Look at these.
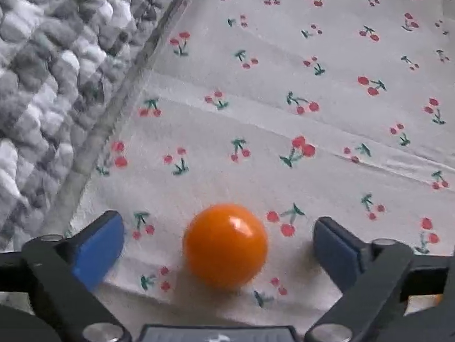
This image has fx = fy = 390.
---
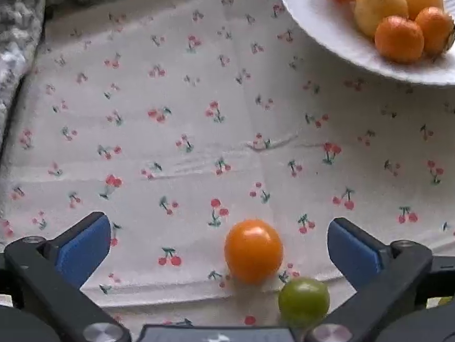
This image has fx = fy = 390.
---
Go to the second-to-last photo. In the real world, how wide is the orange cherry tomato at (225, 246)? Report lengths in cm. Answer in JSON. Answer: {"result_cm": 3.1}
